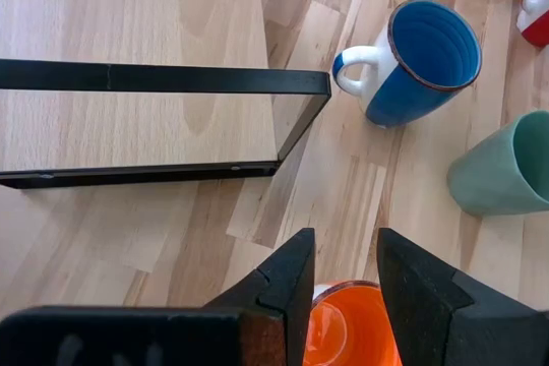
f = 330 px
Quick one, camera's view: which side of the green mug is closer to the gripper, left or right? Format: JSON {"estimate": "left"}
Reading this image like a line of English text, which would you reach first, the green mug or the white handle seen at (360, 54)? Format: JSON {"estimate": "the white handle"}
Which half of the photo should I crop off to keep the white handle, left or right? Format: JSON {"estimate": "left"}
